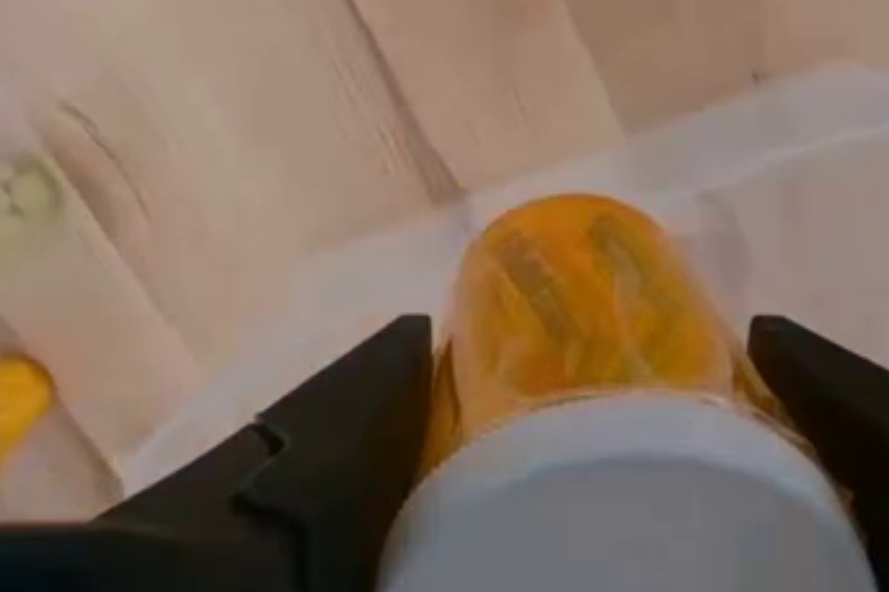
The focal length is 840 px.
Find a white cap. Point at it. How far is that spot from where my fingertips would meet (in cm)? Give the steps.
Where the fingertips would meet: pixel (603, 348), depth ≈ 10.9 cm
White cap: pixel (626, 533), depth ≈ 6.9 cm
Ahead = object depth − fingertip depth = 6.9 − 10.9 = -4.0 cm
Right of the fingertips ≈ -0.2 cm
Down from the fingertips ≈ 0.8 cm
Straight-line distance = √(ahead² + right² + down²) = √((-4.0)² + (-0.2)² + 0.8²) = 4.1 cm
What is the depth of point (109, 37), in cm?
20.8
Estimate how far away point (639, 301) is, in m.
0.090
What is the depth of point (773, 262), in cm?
22.9
